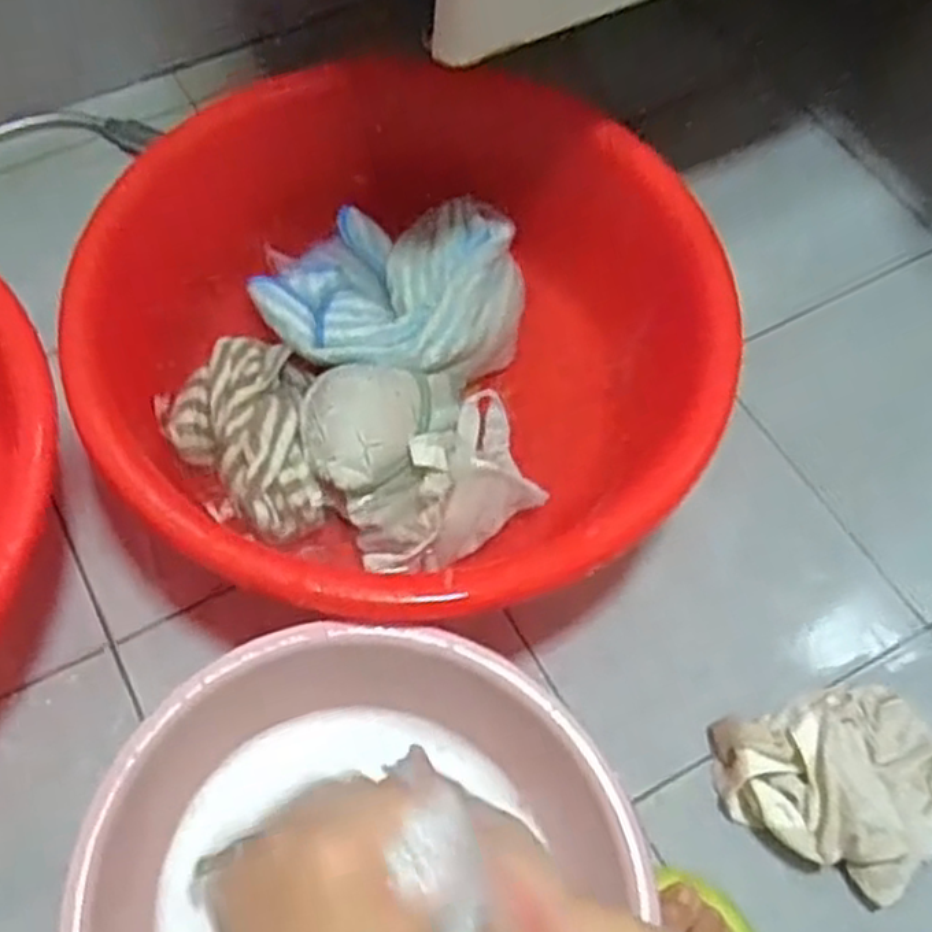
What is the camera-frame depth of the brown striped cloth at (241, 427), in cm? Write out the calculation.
Edges: (257, 337), (258, 537)
Physical size parallel to the image plane ≈ 16.7 cm
Size in pixels = √((258 − 257)² + (537 − 337)²) = 200 px
Focal length ≈ 950 px
Depth = focal length × physical size / size in pixels = 950 × 16.7 / 200 = 79.3 cm
